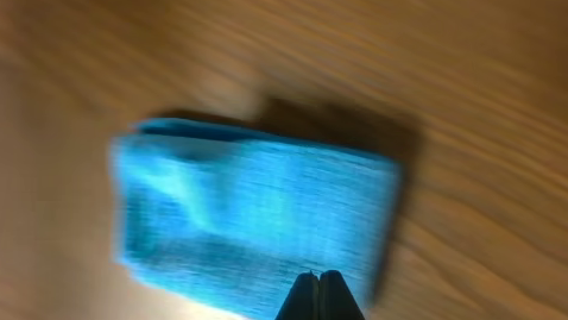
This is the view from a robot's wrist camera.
Tell me how far into the scene the point at (455, 236) sits, measured from the camera. In centimeters, please. Roughly is fine. -> 21
quick q: the point at (443, 177) under 35 cm from the cam? -> Yes
Next: the cloth at (253, 214) or the point at (111, 213), which is closer to the camera? -> cloth at (253, 214)
Compare the depth of the point at (562, 111) and the point at (440, 245); which is closer to the camera? -> point at (562, 111)
Less than 9.3 cm between the lens and the point at (269, 64)? -> No
Can you tell how far the point at (490, 186) is from the camera in centimeters? Roughly is fine. -> 20
